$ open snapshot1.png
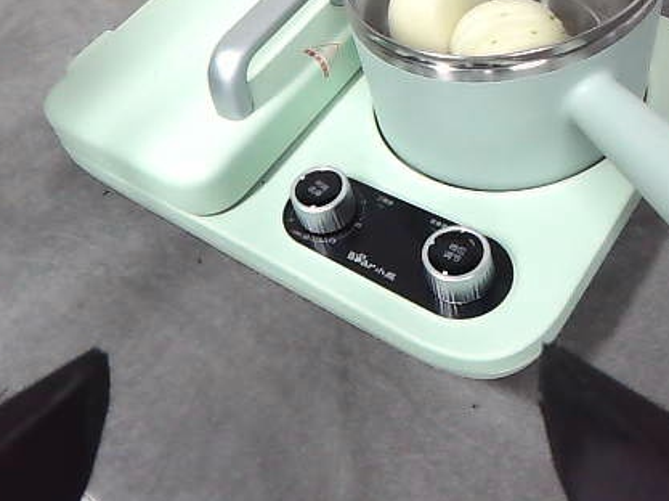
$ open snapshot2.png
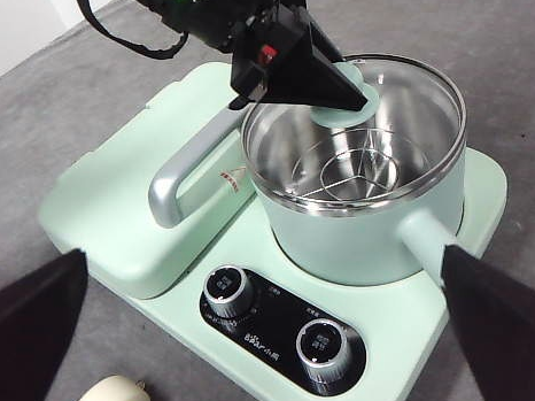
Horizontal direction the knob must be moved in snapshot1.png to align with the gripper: left.
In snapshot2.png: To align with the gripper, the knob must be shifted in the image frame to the right.
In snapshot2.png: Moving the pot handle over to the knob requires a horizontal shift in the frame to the left.
